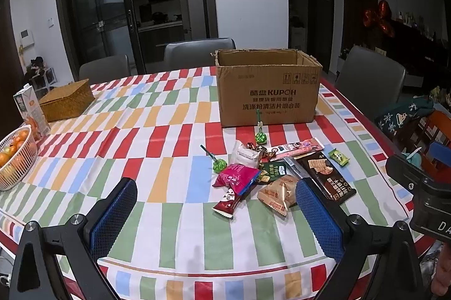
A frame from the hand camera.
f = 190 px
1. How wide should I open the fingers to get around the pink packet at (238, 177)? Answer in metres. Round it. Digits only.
0.05
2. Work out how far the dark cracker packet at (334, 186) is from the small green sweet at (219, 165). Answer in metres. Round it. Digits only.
0.20
